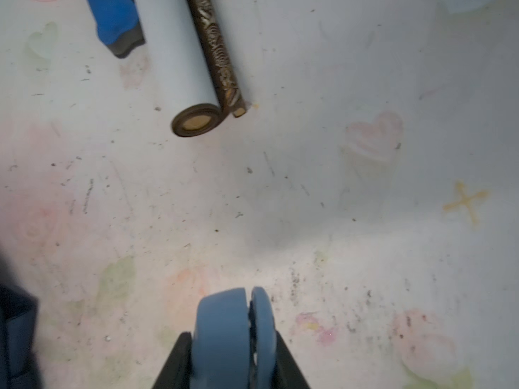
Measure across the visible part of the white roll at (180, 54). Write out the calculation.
Real size ≈ 3.6 cm
Endpoints: (152, 64), (202, 48)
Apparent size = √((202 - 152)² + (64 - 48)²) = 52 px
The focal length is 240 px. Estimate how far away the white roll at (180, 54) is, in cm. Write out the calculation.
Depth = focal length · real size / apparent size = 240 · 3.6 / 52 = 16.6 cm
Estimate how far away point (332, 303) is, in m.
0.17
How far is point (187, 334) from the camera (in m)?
0.09
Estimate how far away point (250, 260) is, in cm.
17.7
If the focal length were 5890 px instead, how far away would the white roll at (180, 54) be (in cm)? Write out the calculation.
Depth = focal length · real size / apparent size = 5890 · 3.6 / 52 = 407.8 cm
